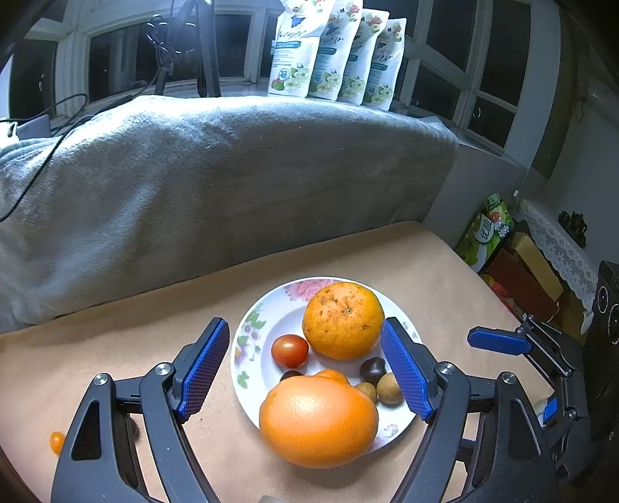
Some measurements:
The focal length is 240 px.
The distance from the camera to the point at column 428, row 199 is 39 cm.
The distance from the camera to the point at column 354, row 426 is 11 cm.
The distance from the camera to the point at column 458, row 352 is 23 cm.
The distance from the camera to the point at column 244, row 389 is 16 cm.
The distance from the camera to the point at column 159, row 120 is 14 cm.
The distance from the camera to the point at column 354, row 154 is 25 cm.
